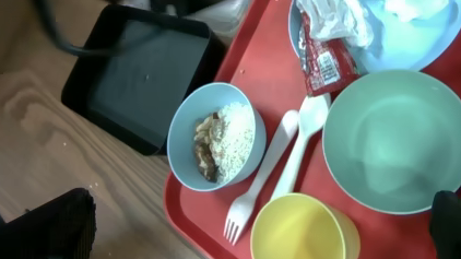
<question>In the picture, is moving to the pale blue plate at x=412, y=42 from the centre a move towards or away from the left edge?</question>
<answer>away from</answer>
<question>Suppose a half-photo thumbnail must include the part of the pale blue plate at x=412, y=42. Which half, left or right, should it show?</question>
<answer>right</answer>
